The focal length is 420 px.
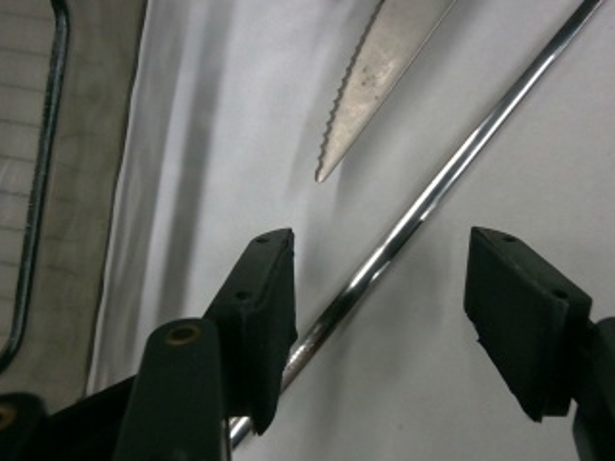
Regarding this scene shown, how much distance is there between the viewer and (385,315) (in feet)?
0.394

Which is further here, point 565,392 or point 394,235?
point 394,235

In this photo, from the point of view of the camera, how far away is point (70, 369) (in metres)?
0.119

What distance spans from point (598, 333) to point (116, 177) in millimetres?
123

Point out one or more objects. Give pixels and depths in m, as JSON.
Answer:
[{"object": "rod", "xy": [441, 183], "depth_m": 0.117}, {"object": "serrated knife", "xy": [369, 81], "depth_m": 0.104}]

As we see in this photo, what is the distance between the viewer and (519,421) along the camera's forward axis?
0.115m

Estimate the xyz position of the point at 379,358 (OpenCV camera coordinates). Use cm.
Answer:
(2.1, 3.7, 12.1)

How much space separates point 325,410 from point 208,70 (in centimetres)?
10.6

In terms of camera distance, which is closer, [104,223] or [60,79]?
[60,79]

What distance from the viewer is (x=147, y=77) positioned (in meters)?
0.128

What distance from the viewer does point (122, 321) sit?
131mm

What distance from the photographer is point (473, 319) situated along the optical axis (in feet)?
0.303

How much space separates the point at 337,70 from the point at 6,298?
120mm

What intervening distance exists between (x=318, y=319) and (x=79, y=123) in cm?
8.0

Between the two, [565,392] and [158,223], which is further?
[158,223]

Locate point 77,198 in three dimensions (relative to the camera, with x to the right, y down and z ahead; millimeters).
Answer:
(-57, -8, 110)

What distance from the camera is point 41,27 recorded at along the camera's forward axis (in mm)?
130

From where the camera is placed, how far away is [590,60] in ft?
0.361
